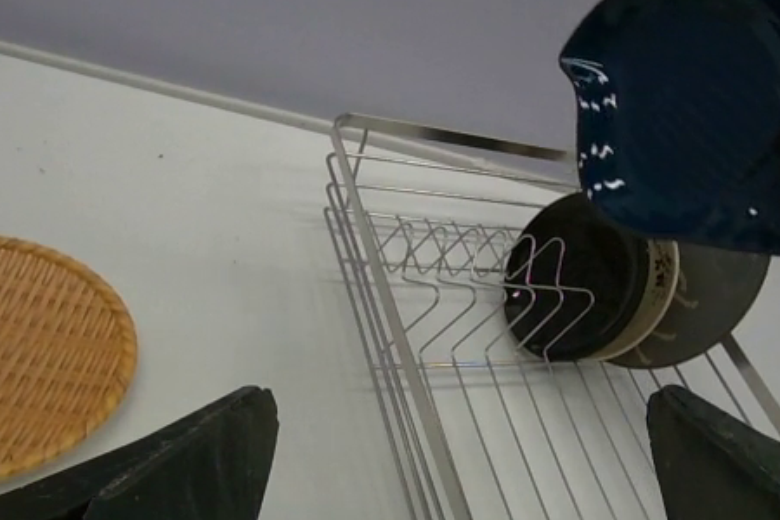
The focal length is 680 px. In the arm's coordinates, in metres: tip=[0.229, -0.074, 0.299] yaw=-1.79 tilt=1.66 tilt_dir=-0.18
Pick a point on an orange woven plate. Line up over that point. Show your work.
Orange woven plate: at (30, 335)
Going straight down, the gripper lands: below the image
Gap right in the image ≈ -0.178 m
Gap up in the image ≈ 0.195 m
Image right, in the arm's axes = (cos(yaw), sin(yaw)) = (cos(-1.79), sin(-1.79)) = (-0.217, -0.976)
Image up, in the arm's axes = (-sin(yaw), cos(yaw)) = (0.976, -0.217)
Move = gap right × image right + gap up × image up = -0.178 × (-0.217, -0.976) + 0.195 × (0.976, -0.217) = (0.229, 0.131) m
Goal = tip + move = (0.229, -0.074) + (0.229, 0.131) = (0.458, 0.057) m
Distance to move = √(0.229² + 0.131²) = 0.264 m
Lined up to begin with (within 0.02 m)? 0.264 ≥ 0.02, so no
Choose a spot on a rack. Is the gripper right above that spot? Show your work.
Rack: at (520, 451)
Going straight down, the gripper lands: below the image
Gap right in the image ≈ 0.167 m
Gap up in the image ≈ 0.211 m
Image right, in the arm's axes = (cos(yaw), sin(yaw)) = (cos(-1.79), sin(-1.79)) = (-0.217, -0.976)
Image up, in the arm's axes = (-sin(yaw), cos(yaw)) = (0.976, -0.217)
Move = gap right × image right + gap up × image up = 0.167 × (-0.217, -0.976) + 0.211 × (0.976, -0.217) = (0.170, -0.209) m
Goal = tip + move = (0.229, -0.074) + (0.170, -0.209) = (0.399, -0.283) m
Distance to move = √(0.170² + (-0.209)²) = 0.269 m
Lined up (within 0.02 m)? 0.269 ≥ 0.02, so no
